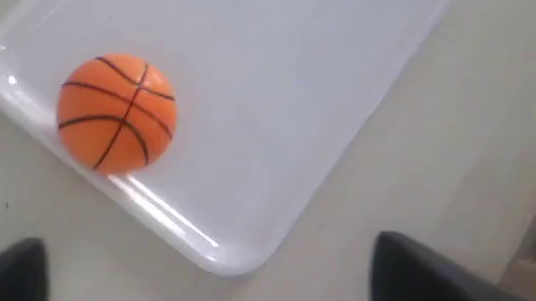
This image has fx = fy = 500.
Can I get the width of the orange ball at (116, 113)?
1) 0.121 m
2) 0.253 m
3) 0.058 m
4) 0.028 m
3
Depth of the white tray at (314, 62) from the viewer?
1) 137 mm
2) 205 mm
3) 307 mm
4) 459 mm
3
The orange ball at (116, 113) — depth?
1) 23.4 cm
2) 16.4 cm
1
